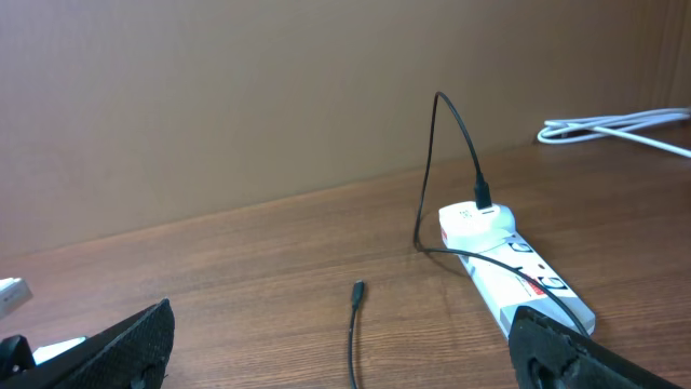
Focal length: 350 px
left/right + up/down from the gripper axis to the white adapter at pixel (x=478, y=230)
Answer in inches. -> right by 5.1 in, down by 3.9 in
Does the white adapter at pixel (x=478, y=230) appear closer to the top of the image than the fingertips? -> yes
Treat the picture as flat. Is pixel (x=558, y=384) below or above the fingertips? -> below
